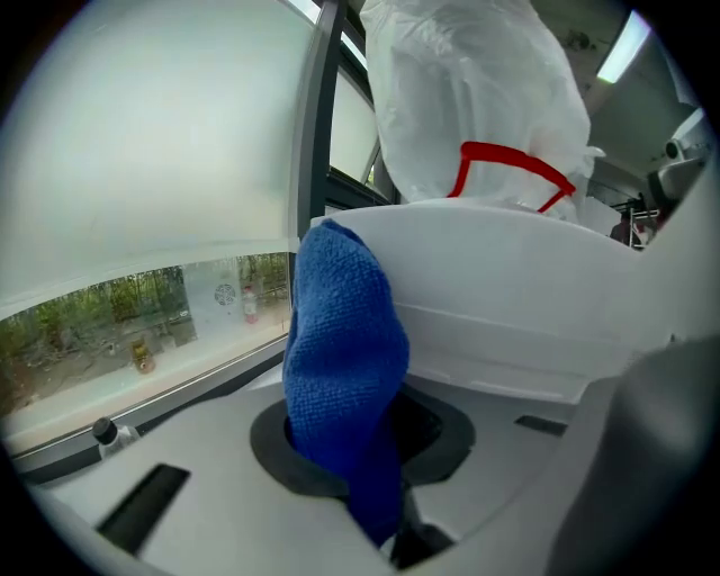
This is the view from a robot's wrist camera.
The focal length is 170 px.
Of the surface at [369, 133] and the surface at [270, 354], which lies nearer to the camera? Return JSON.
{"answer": "surface at [270, 354]"}
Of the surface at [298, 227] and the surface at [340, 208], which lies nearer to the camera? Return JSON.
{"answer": "surface at [298, 227]"}
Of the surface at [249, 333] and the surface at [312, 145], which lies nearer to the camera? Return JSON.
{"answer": "surface at [312, 145]"}
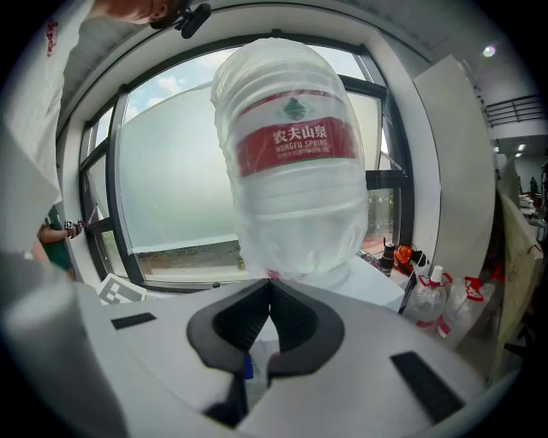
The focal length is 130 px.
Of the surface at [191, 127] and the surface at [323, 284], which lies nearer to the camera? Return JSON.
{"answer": "surface at [323, 284]"}
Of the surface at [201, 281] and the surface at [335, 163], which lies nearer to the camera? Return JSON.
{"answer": "surface at [335, 163]"}
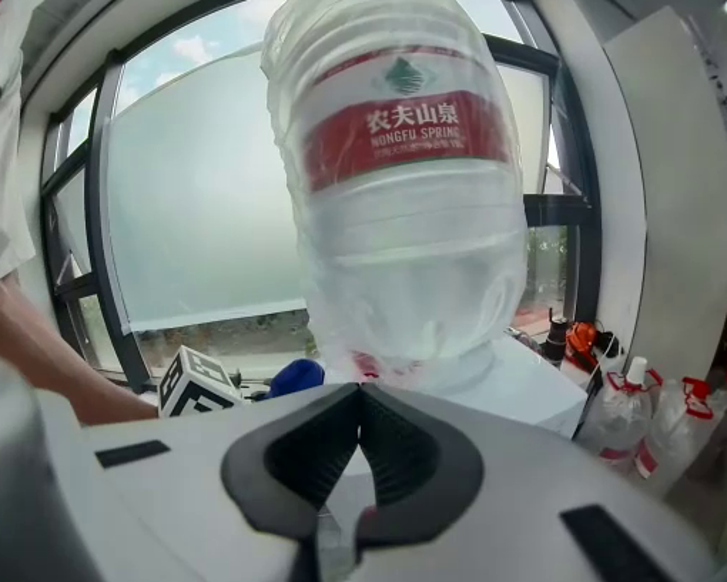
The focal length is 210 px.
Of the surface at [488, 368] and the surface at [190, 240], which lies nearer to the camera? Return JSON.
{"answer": "surface at [488, 368]"}
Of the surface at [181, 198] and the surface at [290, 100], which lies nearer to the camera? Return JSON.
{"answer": "surface at [290, 100]"}
